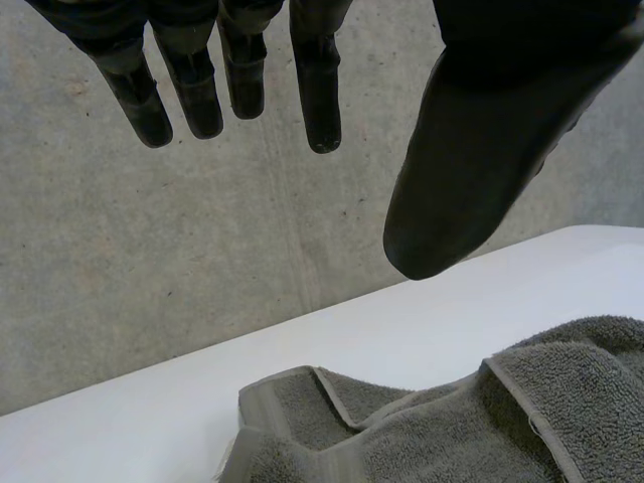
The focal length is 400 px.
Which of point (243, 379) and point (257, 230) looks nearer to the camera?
point (243, 379)

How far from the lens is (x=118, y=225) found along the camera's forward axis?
56.5 cm

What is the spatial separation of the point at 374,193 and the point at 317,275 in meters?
0.177

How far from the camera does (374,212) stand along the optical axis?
0.707 m

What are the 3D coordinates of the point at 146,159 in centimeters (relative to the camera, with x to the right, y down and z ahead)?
(-25.5, -12.3, 56.8)

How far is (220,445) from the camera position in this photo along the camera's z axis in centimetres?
39.4

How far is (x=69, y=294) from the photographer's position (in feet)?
1.817

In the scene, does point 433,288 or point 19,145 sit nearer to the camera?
point 19,145

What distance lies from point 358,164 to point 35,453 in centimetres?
58.9

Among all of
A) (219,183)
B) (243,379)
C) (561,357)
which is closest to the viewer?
(561,357)

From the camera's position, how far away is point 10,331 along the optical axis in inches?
21.05

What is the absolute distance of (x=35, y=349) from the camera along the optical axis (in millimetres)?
547

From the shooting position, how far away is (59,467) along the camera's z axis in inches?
15.95

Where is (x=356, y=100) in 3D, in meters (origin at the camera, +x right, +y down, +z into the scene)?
(0.057, -0.247, 0.671)

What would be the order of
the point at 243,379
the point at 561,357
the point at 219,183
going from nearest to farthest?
the point at 561,357 < the point at 243,379 < the point at 219,183

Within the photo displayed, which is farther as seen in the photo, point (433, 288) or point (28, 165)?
point (433, 288)

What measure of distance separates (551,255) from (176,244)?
660 mm

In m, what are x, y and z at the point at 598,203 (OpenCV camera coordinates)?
(0.639, -0.096, 0.909)

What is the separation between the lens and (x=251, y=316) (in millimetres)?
649

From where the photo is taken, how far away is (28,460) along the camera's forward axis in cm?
42.8

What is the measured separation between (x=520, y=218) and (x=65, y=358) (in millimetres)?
860

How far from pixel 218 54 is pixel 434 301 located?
505 mm

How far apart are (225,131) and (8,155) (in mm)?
283
